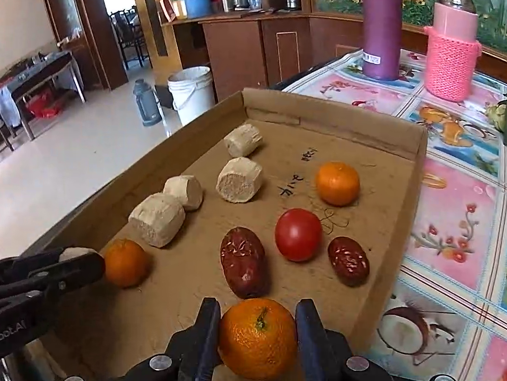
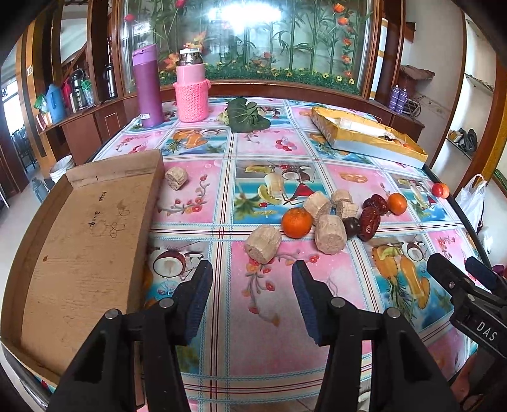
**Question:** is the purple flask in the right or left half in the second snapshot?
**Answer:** left

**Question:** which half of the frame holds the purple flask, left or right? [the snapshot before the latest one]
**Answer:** right

